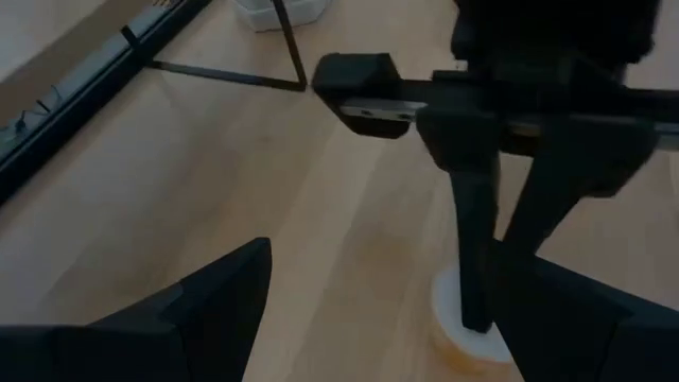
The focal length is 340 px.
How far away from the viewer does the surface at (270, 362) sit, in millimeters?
192 millimeters
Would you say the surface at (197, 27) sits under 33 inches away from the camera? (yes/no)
yes
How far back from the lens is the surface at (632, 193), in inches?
8.6 inches
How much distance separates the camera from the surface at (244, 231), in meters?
0.244 meters
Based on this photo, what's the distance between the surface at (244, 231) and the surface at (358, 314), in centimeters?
10.0 centimeters
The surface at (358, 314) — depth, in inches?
7.9 inches
